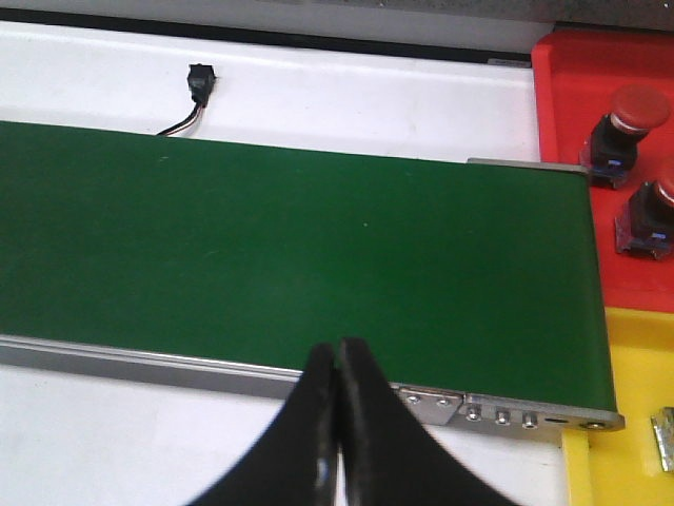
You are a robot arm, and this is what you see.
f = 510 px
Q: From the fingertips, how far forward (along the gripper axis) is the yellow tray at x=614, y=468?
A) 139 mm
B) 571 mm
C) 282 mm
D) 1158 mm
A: A)
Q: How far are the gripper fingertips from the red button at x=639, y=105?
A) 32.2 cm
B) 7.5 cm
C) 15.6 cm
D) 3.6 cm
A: A)
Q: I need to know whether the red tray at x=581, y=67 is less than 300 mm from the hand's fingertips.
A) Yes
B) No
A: B)
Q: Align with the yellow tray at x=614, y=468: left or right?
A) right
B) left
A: A)
